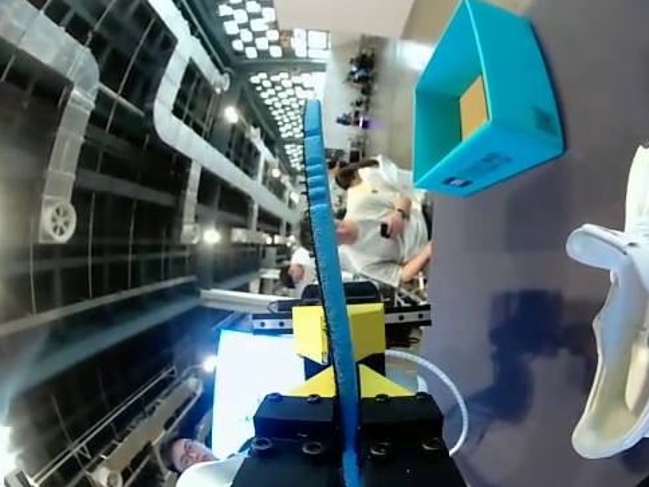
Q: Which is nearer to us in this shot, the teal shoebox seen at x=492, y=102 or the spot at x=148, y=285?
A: teal shoebox seen at x=492, y=102
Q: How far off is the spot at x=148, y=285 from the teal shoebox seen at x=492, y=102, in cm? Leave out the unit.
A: 641.9
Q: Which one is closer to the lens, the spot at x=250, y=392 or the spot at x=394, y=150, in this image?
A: spot at x=250, y=392
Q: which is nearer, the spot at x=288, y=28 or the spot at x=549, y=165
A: spot at x=549, y=165
